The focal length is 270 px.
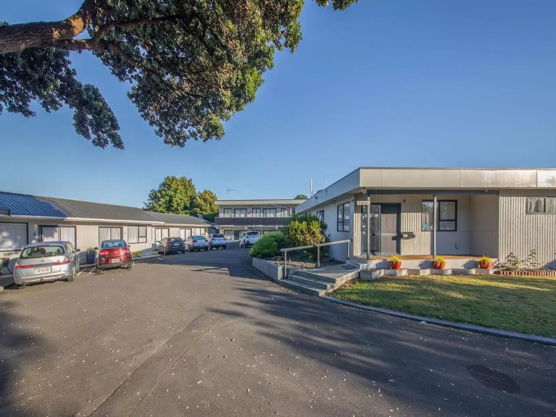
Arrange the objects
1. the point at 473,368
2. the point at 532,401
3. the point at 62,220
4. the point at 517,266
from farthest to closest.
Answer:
1. the point at 62,220
2. the point at 517,266
3. the point at 473,368
4. the point at 532,401

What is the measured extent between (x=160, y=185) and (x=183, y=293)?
1777 inches

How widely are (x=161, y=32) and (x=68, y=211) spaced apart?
665 inches

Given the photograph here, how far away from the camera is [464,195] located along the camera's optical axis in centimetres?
1027

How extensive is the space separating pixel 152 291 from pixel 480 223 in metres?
12.6

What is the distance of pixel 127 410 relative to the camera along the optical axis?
3.17 meters

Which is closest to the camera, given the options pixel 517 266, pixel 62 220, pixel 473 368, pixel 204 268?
pixel 473 368

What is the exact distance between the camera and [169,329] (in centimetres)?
561

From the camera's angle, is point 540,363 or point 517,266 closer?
point 540,363

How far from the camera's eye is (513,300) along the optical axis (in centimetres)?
595

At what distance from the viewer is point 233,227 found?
4255 cm

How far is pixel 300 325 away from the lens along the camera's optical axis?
557 centimetres

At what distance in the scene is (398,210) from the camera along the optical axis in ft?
35.7

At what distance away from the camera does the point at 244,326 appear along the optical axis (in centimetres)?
560

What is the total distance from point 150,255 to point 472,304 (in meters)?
24.7

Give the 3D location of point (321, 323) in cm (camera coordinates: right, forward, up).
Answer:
(96, 560, -245)

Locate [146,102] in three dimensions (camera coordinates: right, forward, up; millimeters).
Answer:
(-4516, 9873, 3686)

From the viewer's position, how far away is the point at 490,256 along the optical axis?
9.48 m

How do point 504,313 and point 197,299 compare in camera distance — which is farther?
point 197,299

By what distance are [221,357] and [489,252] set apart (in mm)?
10598

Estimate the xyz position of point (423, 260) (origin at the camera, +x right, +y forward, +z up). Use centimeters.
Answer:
(539, 929, -192)

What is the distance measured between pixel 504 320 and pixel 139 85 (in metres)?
12.1

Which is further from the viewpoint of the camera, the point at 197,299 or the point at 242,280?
the point at 242,280
